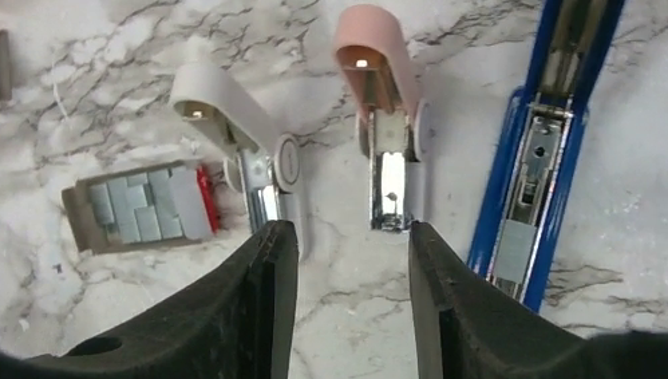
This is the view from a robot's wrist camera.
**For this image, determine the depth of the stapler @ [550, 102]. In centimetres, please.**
~20.6 centimetres

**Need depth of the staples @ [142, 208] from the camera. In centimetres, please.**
~30.4 centimetres

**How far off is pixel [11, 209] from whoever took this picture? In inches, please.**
~13.5 inches

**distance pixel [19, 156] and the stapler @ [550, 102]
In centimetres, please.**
~28.4 centimetres

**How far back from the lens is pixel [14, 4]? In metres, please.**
~0.315 metres

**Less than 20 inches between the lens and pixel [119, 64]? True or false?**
true

